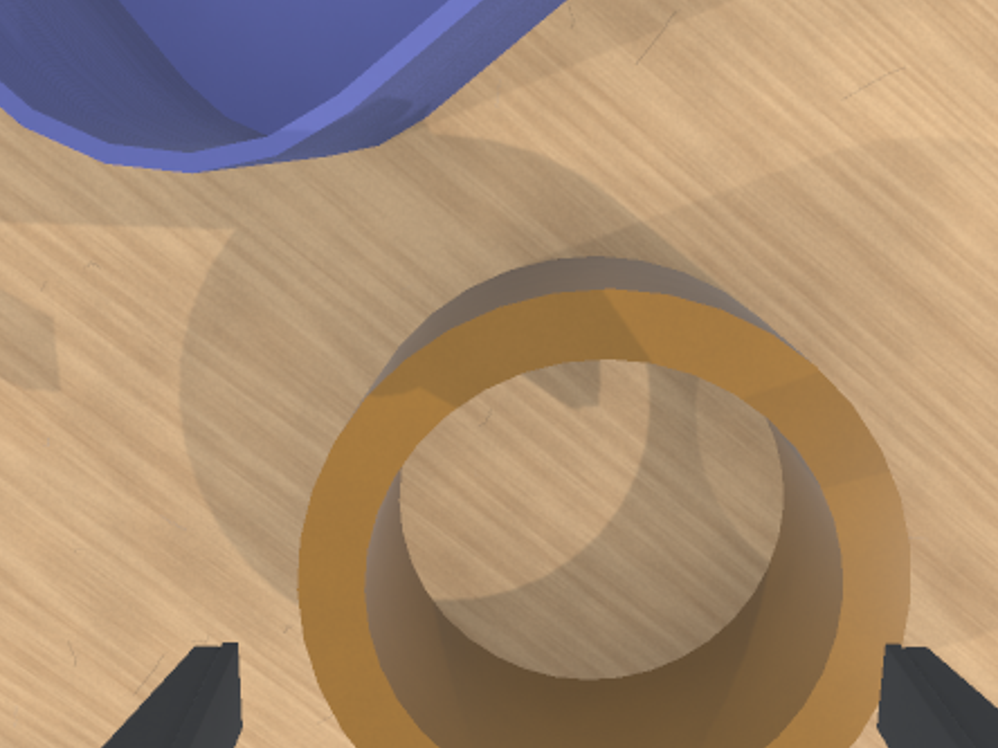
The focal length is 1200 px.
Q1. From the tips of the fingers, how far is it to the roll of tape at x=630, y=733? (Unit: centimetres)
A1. 6.3

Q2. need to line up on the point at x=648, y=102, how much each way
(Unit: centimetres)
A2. right: 1.9; up: 7.7

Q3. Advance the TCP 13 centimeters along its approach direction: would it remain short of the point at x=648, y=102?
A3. no

